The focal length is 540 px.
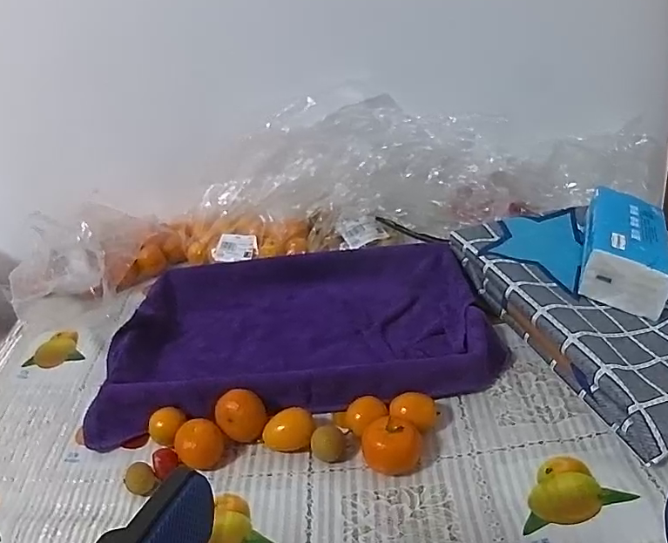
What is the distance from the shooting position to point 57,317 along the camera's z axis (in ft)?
2.072

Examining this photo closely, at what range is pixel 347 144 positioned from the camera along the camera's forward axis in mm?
695

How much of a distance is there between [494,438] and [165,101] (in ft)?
1.961

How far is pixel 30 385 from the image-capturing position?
519mm

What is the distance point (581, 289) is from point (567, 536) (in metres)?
0.260

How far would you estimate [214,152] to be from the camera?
72.3cm

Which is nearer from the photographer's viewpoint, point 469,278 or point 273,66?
point 469,278

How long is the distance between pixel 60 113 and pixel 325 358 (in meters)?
0.551

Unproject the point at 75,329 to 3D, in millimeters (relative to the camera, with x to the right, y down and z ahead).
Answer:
(-320, 63, 602)

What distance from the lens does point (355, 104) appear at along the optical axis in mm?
692

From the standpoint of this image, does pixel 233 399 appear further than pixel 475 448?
Yes

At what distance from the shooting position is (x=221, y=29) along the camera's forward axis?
649mm

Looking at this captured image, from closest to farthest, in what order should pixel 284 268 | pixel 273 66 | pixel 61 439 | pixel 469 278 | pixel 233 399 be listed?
pixel 233 399
pixel 61 439
pixel 469 278
pixel 284 268
pixel 273 66

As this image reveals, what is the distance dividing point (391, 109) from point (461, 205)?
159 millimetres

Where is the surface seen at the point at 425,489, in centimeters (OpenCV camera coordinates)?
(6.1, 15.2, 35.0)

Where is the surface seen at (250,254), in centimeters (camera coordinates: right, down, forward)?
(-10.3, -2.1, 65.8)

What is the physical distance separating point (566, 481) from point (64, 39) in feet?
2.623

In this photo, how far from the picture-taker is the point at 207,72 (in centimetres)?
67.6

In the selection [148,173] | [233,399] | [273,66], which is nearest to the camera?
[233,399]

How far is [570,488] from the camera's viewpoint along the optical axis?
323 millimetres

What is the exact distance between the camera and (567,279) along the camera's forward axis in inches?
19.82

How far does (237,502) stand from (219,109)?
0.516 metres

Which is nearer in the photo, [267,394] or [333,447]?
[333,447]
